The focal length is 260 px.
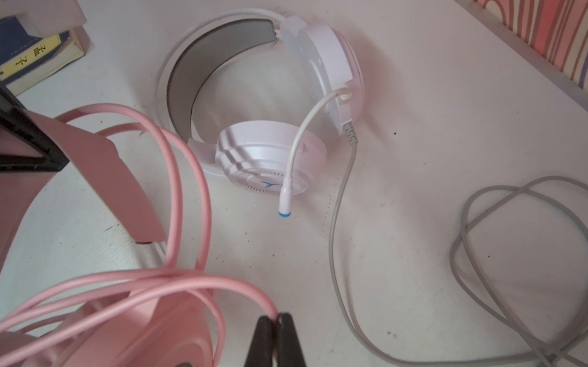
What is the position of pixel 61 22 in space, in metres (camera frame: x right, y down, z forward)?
(-0.132, -0.086, 0.137)

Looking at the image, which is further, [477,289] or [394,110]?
[394,110]

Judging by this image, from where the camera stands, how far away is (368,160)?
0.288 meters

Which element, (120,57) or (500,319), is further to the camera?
(120,57)

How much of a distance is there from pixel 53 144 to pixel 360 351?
30.1cm

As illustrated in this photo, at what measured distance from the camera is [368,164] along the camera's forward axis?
28.7cm

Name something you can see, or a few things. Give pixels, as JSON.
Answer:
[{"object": "pink cable", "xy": [200, 283]}]

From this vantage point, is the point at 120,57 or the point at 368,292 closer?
the point at 368,292

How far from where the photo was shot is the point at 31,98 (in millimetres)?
324

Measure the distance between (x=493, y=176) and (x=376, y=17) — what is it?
0.728ft

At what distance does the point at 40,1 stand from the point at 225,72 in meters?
0.207

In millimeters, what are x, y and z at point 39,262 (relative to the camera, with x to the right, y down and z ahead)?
(-285, 82, 269)

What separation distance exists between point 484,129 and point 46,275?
1.633 ft

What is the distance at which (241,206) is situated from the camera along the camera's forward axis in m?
0.279

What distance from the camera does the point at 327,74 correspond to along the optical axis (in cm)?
20.9

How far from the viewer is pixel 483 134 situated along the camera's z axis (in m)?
0.292

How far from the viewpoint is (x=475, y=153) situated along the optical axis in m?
0.287

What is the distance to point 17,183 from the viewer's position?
0.581 feet
